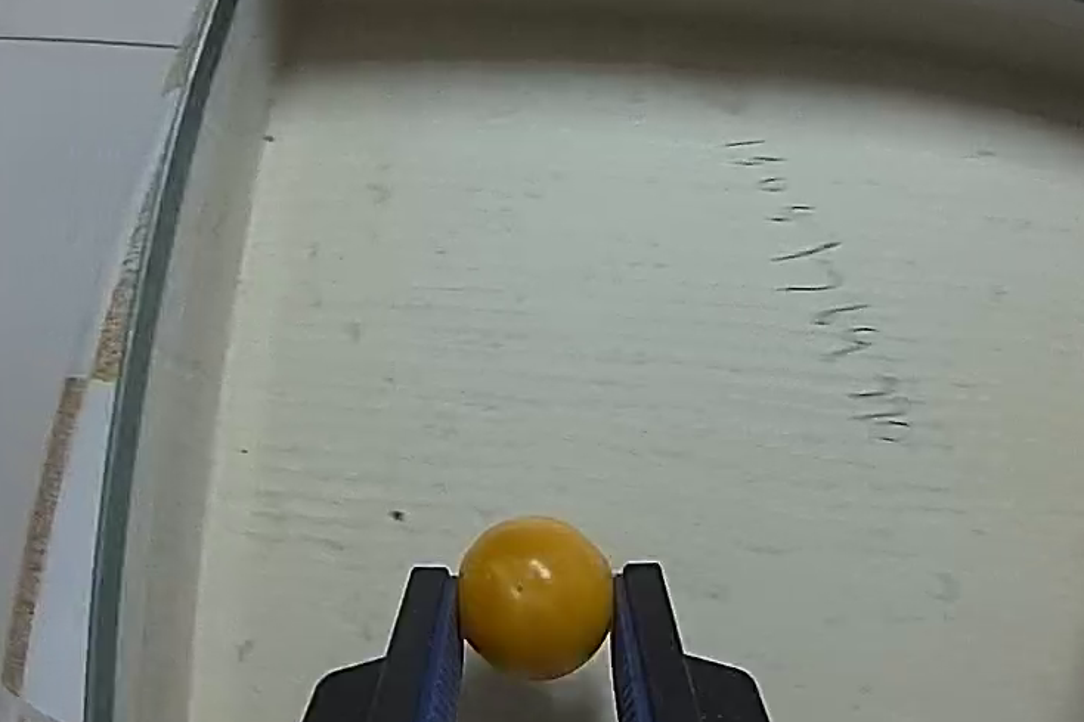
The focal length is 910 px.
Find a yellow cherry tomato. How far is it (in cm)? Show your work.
Location: (532, 586)
Opposite edges: (535, 517), (535, 678)
Size in pixels = 678 - 517 = 161 px
Actual size ≈ 2.1 cm
Depth = focal length · actual size / size in pixels = 910 · 2.1 / 161 = 11.9 cm
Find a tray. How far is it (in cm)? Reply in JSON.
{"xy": [869, 279], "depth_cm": 16.3}
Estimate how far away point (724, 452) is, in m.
0.155
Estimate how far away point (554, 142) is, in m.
0.171
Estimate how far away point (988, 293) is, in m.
0.162
